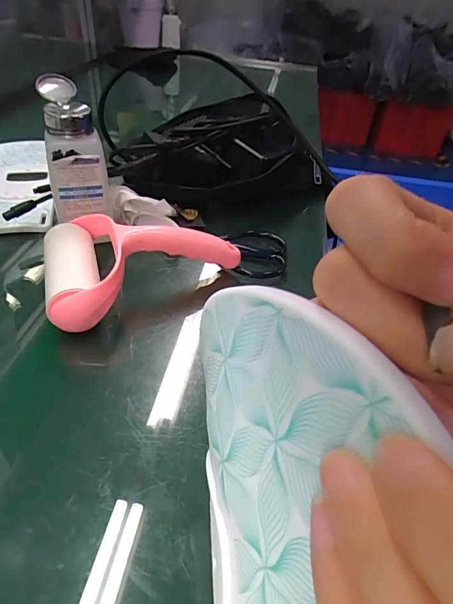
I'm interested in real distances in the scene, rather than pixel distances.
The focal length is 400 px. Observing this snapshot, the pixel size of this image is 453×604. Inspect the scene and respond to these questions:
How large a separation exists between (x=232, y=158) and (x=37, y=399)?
783mm

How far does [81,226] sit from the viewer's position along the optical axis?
376 millimetres

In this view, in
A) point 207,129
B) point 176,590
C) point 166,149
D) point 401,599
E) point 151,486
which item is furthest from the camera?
point 207,129

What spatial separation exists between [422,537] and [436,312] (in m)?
0.049

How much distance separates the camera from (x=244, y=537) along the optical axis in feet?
0.417

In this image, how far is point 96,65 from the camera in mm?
1044

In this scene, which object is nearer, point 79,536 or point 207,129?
point 207,129

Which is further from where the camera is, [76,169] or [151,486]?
[76,169]

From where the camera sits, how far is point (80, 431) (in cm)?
102.1

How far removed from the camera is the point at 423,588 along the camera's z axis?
2.37 inches

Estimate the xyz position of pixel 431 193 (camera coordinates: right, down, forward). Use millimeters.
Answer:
(408, -215, 794)

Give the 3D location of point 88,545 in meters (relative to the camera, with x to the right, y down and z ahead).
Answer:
(-0.358, 0.630, 1.033)

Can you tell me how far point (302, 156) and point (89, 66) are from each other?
0.833m

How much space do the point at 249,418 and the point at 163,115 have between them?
139.3 cm

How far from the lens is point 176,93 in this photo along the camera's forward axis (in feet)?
4.061

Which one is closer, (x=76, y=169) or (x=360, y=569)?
(x=360, y=569)

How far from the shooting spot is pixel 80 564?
3.312 feet

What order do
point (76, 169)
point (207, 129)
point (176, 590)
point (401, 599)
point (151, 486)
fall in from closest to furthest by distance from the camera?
point (401, 599), point (176, 590), point (151, 486), point (76, 169), point (207, 129)

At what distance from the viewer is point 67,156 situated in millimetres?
354

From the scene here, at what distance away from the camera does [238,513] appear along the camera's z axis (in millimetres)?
131

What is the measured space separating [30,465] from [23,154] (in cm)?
73.3

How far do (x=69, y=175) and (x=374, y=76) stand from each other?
2.687 metres

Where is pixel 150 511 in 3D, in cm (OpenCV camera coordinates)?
(-4.2, 11.7, 22.3)
